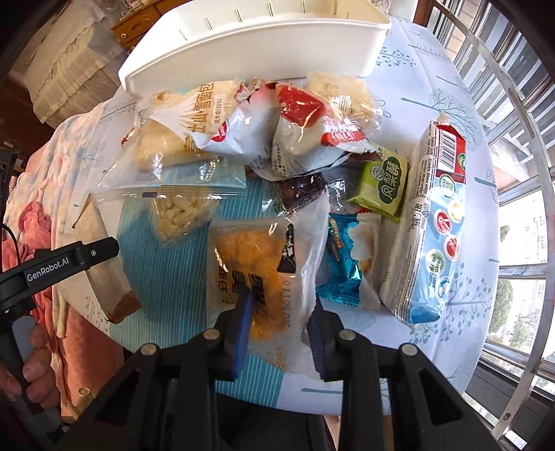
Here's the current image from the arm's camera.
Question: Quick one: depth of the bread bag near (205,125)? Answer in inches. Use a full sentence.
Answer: In camera coordinates, the bread bag near (205,125) has a depth of 5.9 in.

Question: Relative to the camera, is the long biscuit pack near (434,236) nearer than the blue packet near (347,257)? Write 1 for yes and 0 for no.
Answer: 1

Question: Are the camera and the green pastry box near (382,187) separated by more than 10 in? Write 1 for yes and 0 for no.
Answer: 0

